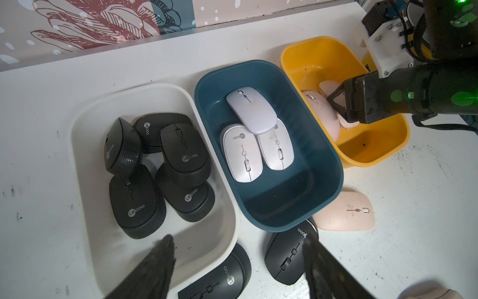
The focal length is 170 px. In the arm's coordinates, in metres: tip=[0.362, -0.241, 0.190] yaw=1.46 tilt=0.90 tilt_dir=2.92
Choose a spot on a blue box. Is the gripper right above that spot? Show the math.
Blue box: at (323, 145)
Going straight down, the gripper lands at: (221, 232)
Error right in the picture ~ 0.153 m
Error up in the picture ~ 0.116 m
Picture right, in the arm's axes = (cos(yaw), sin(yaw)) = (cos(1.46), sin(1.46)) = (0.111, 0.994)
Picture up, in the arm's axes = (-sin(yaw), cos(yaw)) = (-0.994, 0.111)
Move = error right * picture right + error up * picture up = 0.153 * (0.111, 0.994) + 0.116 * (-0.994, 0.111) = (-0.098, 0.165) m
New position = tip + move = (0.362, -0.241) + (-0.098, 0.165) = (0.264, -0.076) m
Distance to move = sqrt((-0.098)**2 + 0.165**2) = 0.192 m
Lined up (within 0.02 m)? 0.192 >= 0.02, so no
